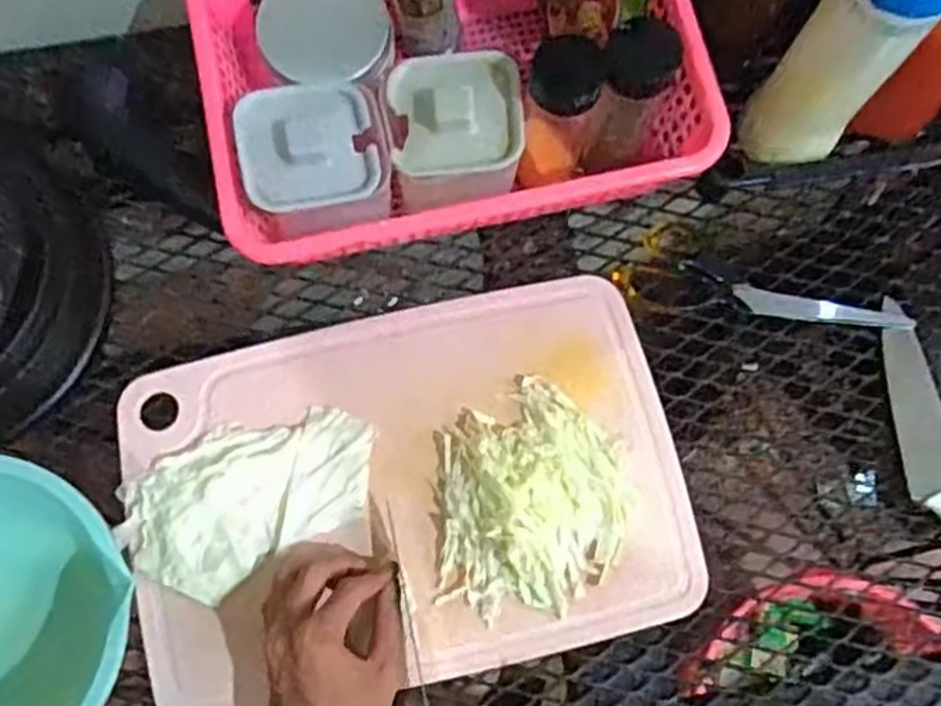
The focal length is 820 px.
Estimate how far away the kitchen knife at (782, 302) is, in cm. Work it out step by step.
Edge pixels: (679, 266), (916, 323)
Actual size parallel to the image plane ≈ 16.6 cm
Size in the image = √((916 - 679)² + (323 - 266)²) = 244 px
Depth = focal length × actual size / size in the image = 820 × 16.6 / 244 = 55.8 cm
